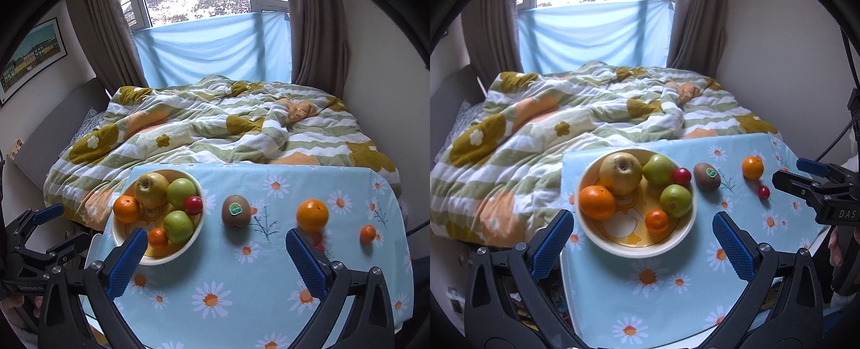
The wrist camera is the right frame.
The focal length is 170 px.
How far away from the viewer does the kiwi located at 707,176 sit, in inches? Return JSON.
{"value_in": 11.6}
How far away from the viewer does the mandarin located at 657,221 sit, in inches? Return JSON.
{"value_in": 9.0}
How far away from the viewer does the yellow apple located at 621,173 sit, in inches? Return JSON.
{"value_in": 9.7}
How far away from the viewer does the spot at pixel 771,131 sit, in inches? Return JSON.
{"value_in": 24.0}
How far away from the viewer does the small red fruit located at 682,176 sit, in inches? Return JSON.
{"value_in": 10.5}
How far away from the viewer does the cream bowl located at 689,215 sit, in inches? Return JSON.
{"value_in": 9.7}
